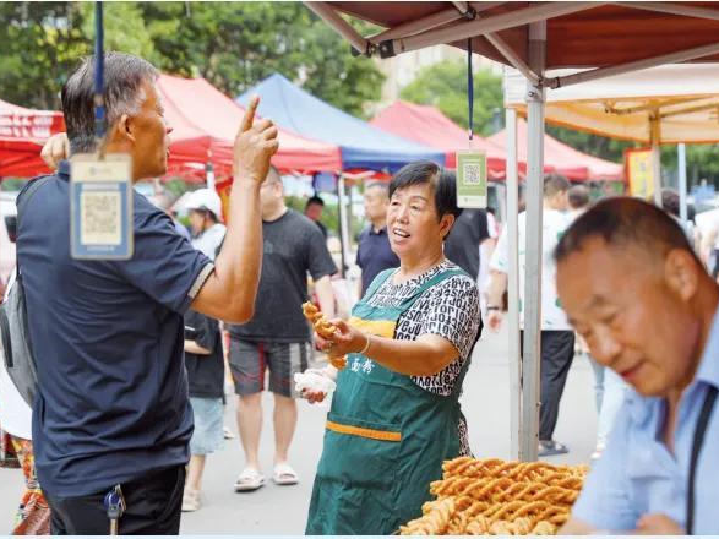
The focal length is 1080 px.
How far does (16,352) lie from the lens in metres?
2.91

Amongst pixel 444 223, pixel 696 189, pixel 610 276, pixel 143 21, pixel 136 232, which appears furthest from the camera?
pixel 696 189

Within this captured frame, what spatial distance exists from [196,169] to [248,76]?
1299 centimetres

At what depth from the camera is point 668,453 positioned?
168cm

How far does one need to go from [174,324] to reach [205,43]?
25022mm

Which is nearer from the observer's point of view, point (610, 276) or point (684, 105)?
point (610, 276)

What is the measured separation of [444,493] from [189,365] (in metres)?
3.63

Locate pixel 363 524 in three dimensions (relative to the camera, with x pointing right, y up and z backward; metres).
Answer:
(0.01, -0.77, -3.26)

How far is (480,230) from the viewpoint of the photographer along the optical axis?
1166cm

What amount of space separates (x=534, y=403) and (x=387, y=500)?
0.87 m

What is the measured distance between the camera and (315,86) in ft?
95.9

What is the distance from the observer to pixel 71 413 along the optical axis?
2472 millimetres

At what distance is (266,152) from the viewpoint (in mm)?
2373

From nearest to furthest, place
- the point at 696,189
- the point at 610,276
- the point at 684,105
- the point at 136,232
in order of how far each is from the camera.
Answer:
the point at 610,276
the point at 136,232
the point at 684,105
the point at 696,189

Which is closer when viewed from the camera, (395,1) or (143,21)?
(395,1)

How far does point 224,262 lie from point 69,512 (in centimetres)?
70

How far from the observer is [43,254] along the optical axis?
8.07ft

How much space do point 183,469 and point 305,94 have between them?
11.7 m

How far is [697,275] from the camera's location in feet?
5.42

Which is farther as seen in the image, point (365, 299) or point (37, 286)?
point (365, 299)

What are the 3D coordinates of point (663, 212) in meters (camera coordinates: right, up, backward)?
(0.49, 0.09, -1.75)

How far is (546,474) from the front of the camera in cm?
277

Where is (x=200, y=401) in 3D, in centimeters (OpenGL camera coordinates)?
(-91, -75, -619)
